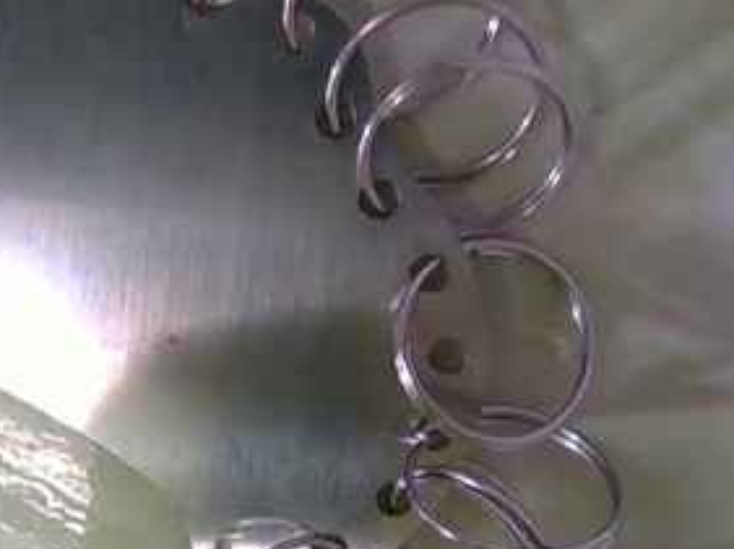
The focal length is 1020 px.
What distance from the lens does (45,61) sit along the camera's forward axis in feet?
0.35

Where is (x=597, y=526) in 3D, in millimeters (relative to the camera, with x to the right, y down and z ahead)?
(27, 30, 121)

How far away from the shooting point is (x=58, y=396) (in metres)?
0.11

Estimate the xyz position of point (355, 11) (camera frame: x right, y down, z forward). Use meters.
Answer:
(-0.001, -0.028, 0.109)

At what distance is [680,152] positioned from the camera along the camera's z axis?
0.374 ft

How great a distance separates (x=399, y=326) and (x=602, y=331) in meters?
0.02

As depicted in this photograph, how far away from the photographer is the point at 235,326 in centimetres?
11.4

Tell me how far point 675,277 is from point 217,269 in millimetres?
51

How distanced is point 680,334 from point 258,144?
0.05 metres

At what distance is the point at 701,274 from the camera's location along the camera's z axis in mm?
117

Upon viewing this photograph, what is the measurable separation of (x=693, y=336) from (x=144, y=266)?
6.2cm

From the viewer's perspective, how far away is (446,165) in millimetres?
113

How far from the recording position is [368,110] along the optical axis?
0.364 feet

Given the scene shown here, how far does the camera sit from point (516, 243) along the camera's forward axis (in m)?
0.12

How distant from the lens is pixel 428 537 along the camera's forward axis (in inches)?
4.72

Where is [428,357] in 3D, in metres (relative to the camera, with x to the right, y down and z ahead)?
(0.007, 0.009, 0.116)

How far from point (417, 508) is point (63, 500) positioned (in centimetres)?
4.2

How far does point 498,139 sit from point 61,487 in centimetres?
6.4
